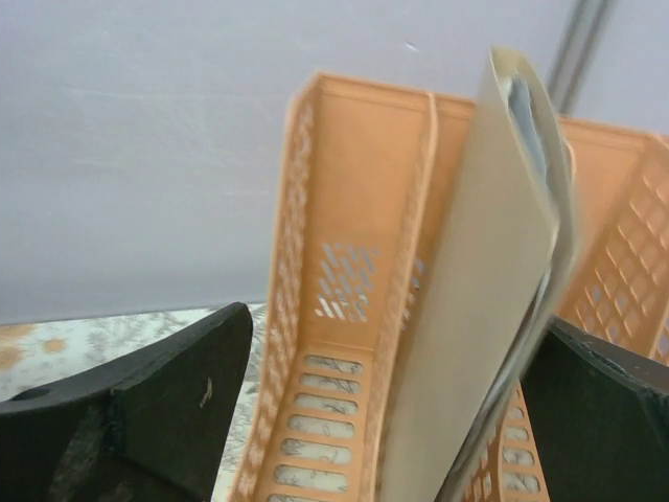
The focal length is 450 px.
Check which of pixel (131, 332) and pixel (304, 438) is farther from the camera. Answer in a sentence.
Pixel (131, 332) is the farther one.
How much distance lies between pixel (33, 73) and pixel (304, 438), point to point? Answer in a sentence.
It's about 37.5 centimeters.
depth of pixel (33, 73)
Tell me briefly.
Estimated at 39.7 centimeters.
Guess how far pixel (589, 26) is from the lens. Tell me briefly.
Depth: 45.5 centimeters.
Calculate the distance from pixel (589, 26) to pixel (295, 476). Tell me briefly.
roughly 52.3 centimeters
